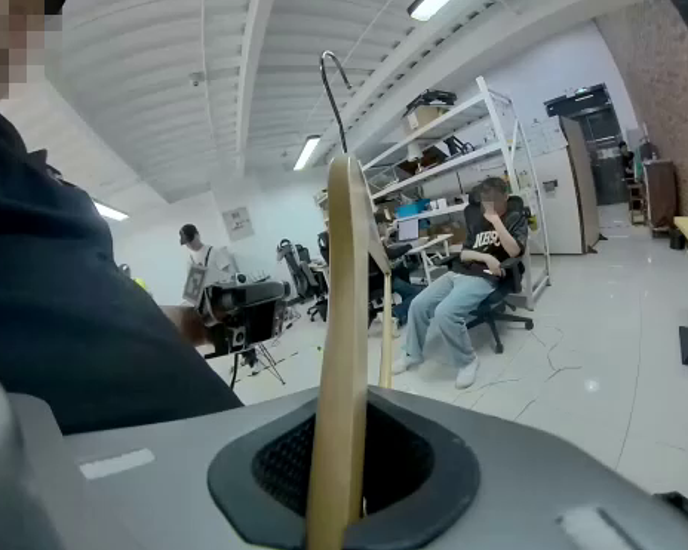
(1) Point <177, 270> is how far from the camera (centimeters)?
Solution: 349.4 cm
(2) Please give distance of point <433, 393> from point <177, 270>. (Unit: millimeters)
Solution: 4287 mm
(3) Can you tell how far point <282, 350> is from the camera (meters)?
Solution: 2.545 m
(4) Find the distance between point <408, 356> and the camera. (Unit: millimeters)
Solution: 1568 mm
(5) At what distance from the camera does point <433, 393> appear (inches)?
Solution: 50.1 in
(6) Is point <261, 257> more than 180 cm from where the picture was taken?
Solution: Yes
